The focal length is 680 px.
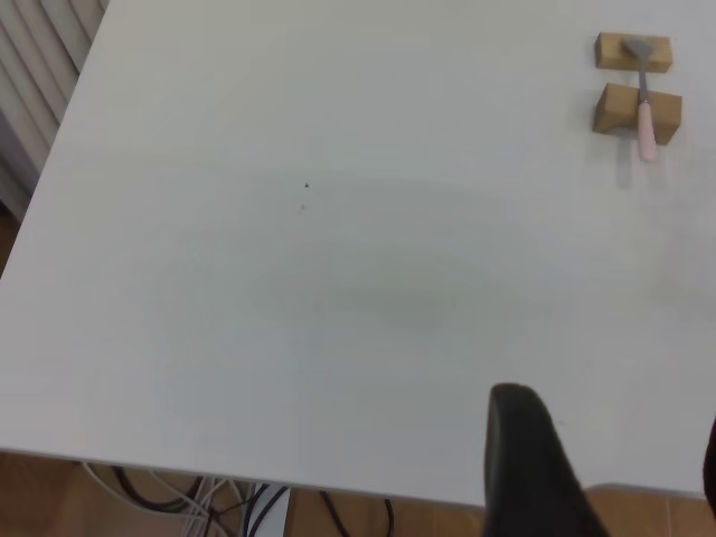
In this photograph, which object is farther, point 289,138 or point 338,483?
point 289,138

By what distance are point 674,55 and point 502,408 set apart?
599 mm

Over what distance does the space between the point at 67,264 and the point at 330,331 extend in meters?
0.21

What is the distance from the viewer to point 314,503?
1289 millimetres

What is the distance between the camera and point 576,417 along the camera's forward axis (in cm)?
46.9

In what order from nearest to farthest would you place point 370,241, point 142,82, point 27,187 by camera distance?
1. point 370,241
2. point 142,82
3. point 27,187

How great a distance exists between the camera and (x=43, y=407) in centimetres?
47.4

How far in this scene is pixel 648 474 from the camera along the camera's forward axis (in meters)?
0.45

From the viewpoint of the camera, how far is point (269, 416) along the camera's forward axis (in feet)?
1.54

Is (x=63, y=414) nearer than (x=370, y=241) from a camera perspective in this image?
Yes

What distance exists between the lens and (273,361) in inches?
19.18

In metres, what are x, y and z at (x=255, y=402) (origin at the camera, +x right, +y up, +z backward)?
(-0.076, -0.087, -0.474)

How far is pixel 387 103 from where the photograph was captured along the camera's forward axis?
1.935 feet

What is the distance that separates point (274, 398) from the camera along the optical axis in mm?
476

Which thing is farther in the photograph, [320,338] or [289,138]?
[289,138]

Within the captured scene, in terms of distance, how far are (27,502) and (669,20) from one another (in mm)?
1332

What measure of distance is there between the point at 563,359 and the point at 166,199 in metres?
0.33

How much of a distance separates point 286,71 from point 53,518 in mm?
1083

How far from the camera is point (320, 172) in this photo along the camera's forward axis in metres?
0.56

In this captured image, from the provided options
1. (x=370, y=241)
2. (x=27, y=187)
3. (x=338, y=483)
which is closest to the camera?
(x=338, y=483)

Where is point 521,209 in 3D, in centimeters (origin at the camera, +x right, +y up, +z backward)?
(12.3, 5.3, -54.2)

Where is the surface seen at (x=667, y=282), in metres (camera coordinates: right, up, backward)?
(0.224, -0.004, -0.514)

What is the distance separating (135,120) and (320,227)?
0.19 meters
